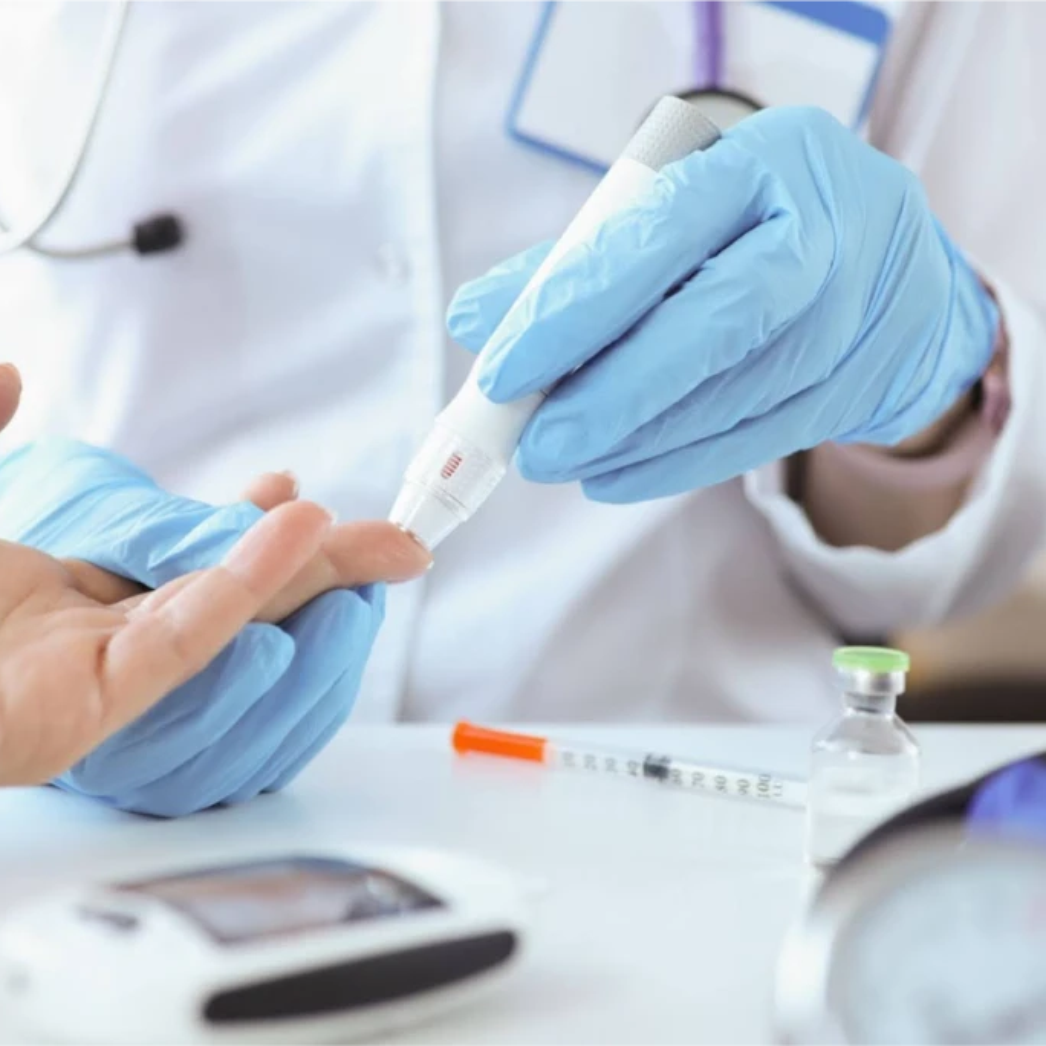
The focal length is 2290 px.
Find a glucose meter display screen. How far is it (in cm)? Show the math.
Position in the image: (285, 898)
Edges: (115, 889), (435, 898)
Apparent span = sqrt((435 - 115)^2 + (898 - 889)^2) = 320 px
Real span: about 5.5 cm
Distance from the camera = focal length * real span / apparent span = 2290 * 5.5 / 320 = 39.4 cm
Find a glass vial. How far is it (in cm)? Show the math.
Position in the image: (861, 756)
Edges: (828, 866), (886, 649)
Apparent span = sqrt((886 - 828)^2 + (866 - 649)^2) = 225 px
Real span: about 4.7 cm
Distance from the camera = focal length * real span / apparent span = 2290 * 4.7 / 225 = 47.8 cm
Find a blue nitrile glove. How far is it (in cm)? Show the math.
Position in the image: (736, 315)
Edges: (482, 390), (956, 254)
Apparent span = sqrt((956 - 482)^2 + (390 - 254)^2) = 493 px
Real span: about 11.6 cm
Distance from the camera = focal length * real span / apparent span = 2290 * 11.6 / 493 = 53.9 cm
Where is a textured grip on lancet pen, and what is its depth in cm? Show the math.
Position in the image: (672, 133)
Edges: (623, 155), (710, 120)
Apparent span = sqrt((710 - 623)^2 + (155 - 120)^2) = 94 px
Real span: about 2.2 cm
Distance from the camera = focal length * real span / apparent span = 2290 * 2.2 / 94 = 53.6 cm
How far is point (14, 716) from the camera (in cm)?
43.6
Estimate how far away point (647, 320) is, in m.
0.517
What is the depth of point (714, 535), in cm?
65.6
